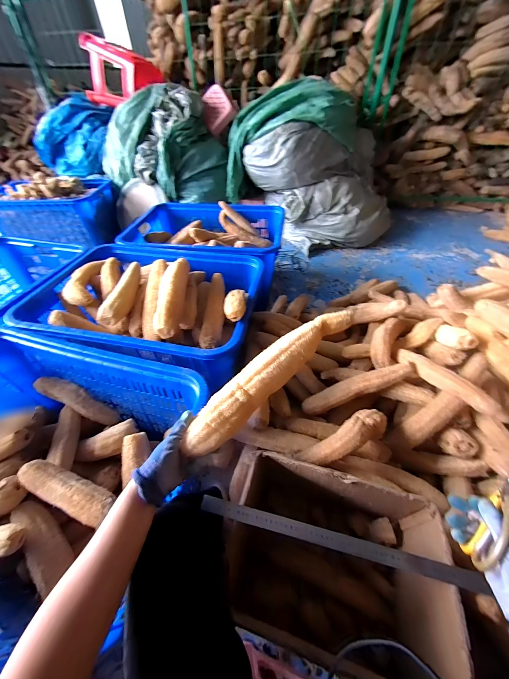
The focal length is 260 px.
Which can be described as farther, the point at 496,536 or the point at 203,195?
the point at 203,195

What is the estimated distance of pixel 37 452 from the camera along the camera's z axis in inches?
33.48

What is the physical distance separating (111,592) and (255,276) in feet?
3.118

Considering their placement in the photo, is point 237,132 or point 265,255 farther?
point 237,132

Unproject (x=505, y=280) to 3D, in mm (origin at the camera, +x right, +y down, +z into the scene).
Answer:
(1025, -239, 1054)

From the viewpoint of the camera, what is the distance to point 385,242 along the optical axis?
85.01 inches

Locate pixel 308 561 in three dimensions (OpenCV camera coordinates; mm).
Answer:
(140, 573, 667)

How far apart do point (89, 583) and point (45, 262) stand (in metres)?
1.654

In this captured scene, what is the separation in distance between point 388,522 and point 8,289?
78.68 inches

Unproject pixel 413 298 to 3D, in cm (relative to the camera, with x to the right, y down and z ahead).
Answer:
(87.7, -22.8, 142.7)

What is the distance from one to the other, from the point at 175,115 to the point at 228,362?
6.413 ft

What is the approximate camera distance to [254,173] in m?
1.856

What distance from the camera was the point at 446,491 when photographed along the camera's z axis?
0.777 metres

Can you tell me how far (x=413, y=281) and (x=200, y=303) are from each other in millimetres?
1449

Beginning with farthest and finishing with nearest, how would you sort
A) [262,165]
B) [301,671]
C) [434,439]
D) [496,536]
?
[262,165] > [434,439] > [301,671] > [496,536]

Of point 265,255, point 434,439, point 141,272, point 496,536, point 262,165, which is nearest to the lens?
point 496,536

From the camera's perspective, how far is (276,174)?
5.768 feet

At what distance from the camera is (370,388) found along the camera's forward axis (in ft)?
2.726

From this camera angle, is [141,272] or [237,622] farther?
[141,272]

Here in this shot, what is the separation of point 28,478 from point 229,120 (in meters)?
2.394

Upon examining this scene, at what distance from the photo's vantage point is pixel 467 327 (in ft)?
2.772

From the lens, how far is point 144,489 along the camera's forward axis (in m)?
0.378

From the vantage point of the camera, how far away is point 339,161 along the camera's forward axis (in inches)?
71.93
